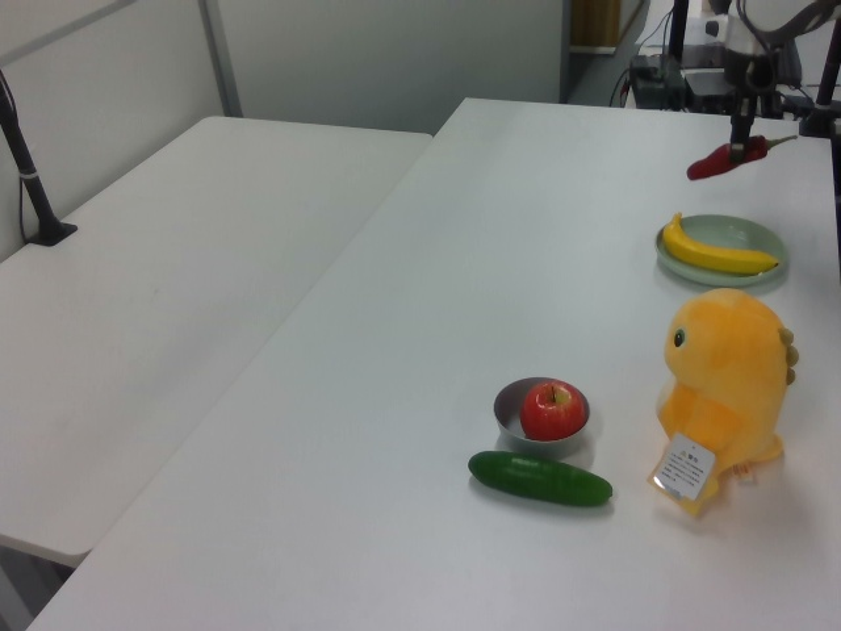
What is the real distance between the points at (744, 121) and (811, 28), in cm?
18.9
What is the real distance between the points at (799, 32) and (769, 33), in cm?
3.6
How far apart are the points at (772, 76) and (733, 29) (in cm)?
9.6
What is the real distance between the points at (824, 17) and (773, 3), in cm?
8.1
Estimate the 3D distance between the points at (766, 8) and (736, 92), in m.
0.248
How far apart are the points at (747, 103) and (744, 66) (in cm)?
5.7
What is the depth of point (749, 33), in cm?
116.3
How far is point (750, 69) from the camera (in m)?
1.196
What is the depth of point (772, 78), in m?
1.209
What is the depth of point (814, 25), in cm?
104.5
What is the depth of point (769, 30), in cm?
104.5
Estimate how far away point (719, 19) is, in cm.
121.4
